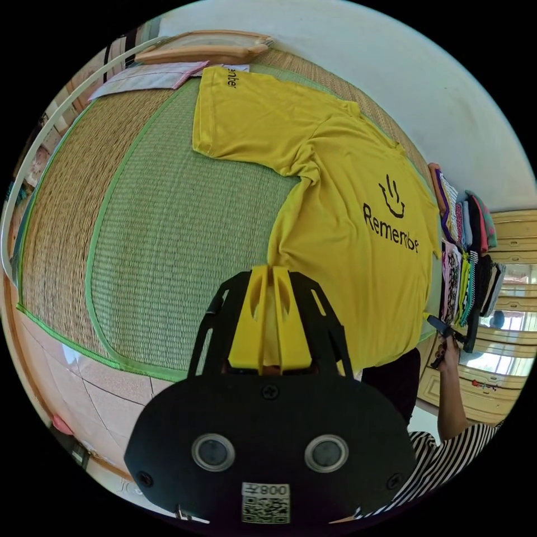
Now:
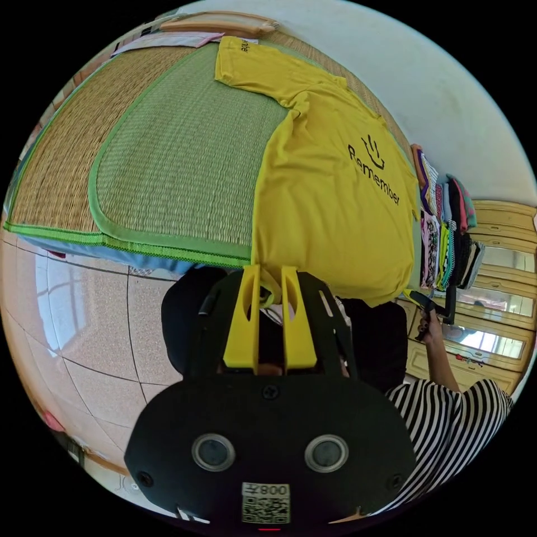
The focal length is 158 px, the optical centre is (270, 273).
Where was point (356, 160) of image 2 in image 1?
[372, 222]
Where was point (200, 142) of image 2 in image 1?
[186, 261]
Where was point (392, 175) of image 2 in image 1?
[412, 218]
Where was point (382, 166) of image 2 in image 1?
[402, 213]
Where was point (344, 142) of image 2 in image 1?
[359, 199]
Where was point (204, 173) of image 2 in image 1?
[196, 301]
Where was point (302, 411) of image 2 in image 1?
on the gripper
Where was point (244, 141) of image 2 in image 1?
[235, 248]
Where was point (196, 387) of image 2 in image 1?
on the gripper
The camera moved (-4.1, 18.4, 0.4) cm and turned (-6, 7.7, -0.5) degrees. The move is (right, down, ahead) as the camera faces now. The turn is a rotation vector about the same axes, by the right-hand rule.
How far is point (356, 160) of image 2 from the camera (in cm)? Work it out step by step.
Match in image 1: (372, 222)
Lens distortion: too large to triangulate
Depth by eye ~ 38.5 cm
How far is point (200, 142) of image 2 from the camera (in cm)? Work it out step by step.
Match in image 1: (186, 261)
Lens distortion: too large to triangulate
Depth by eye ~ 20.2 cm
